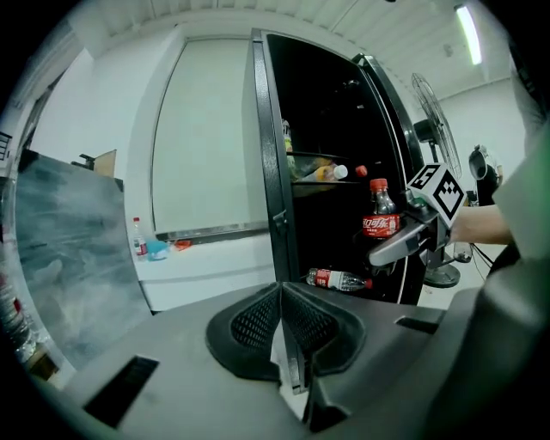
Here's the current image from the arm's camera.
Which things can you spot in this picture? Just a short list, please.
Bottles, black cabinet, fan, gripper, ceiling light

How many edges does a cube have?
A cube has twelve edges.

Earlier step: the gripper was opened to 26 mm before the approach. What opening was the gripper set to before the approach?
The gripper was opened to 26 mm.

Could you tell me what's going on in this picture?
A fisheye view over a gripper shows an open black cabinet with drink bottles inside, while a second gripper with a black-and-white marker is beside a bottle with a red label.

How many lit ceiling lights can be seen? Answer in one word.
One

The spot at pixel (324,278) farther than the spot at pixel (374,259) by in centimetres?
25.2 cm

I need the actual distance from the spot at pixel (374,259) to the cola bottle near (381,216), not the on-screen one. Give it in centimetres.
7.0 cm

